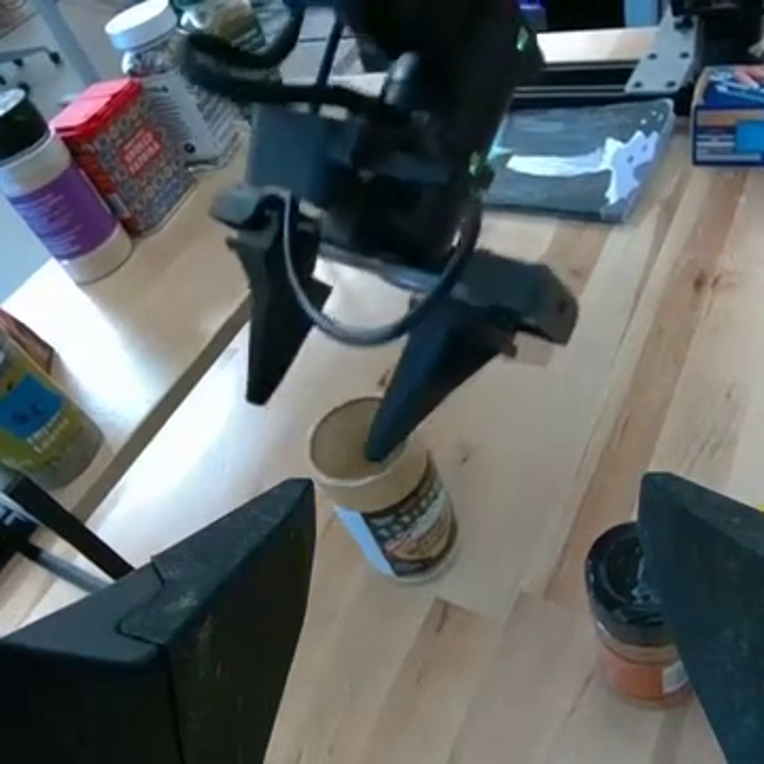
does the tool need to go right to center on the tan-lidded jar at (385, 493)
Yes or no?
No.

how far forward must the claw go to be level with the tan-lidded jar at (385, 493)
Approximately 200 mm.

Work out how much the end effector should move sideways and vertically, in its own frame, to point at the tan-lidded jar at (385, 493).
Left: 21 mm, down: 107 mm.

